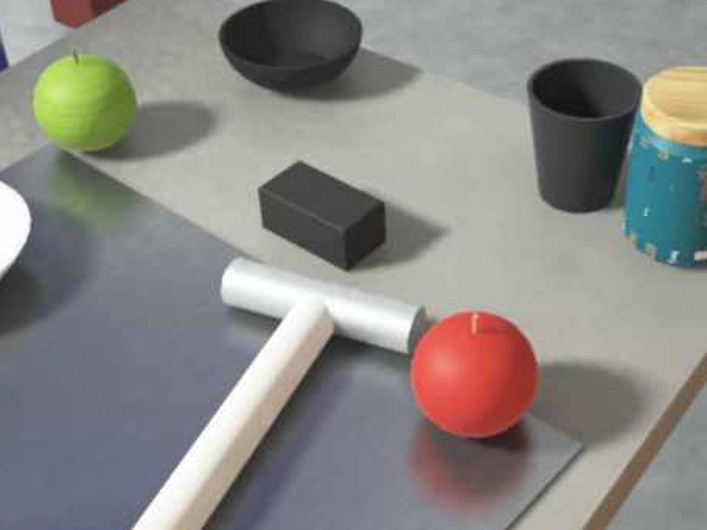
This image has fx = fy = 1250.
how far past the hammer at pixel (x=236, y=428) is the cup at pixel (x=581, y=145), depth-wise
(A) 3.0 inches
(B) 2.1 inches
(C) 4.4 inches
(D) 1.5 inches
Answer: C
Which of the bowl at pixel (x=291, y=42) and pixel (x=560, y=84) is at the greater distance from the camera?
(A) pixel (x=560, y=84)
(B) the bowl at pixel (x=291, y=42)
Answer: B
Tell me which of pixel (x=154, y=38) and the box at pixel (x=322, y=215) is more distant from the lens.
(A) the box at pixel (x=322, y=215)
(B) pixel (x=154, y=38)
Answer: B
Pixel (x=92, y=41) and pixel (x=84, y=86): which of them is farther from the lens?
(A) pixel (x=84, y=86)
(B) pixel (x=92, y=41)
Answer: B
